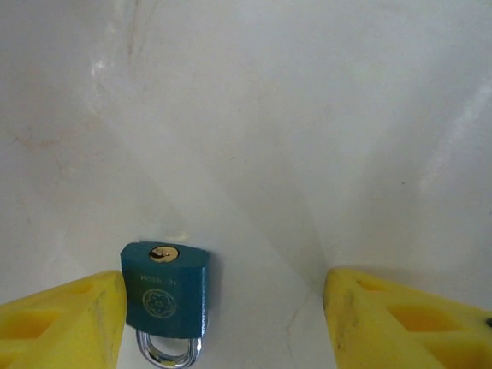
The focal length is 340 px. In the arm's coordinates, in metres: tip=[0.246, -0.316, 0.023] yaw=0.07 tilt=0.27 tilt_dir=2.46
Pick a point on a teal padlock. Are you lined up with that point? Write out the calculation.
Teal padlock: at (167, 292)
Going straight down, the gripper lands at: (227, 277)
Gap right in the picture ≈ -0.014 m
Gap up in the picture ≈ 0.000 m
Picture right, in the arm's axes = (cos(yaw), sin(yaw)) = (cos(0.07), sin(0.07)) = (0.998, 0.070)
Picture up, in the arm's axes = (-sin(yaw), cos(yaw)) = (-0.070, 0.998)
Move = gap right · picture right + gap up · picture up = -0.014 · (0.998, 0.070) + 0.000 · (-0.070, 0.998) = (-0.014, -0.001) m
New position = tip + move = (0.246, -0.316) + (-0.014, -0.001) = (0.232, -0.317) m
Length of the move = √((-0.014)² + (-0.001)²) = 0.014 m
Lined up (within 0.02 m)? 0.014 < 0.02, so yes
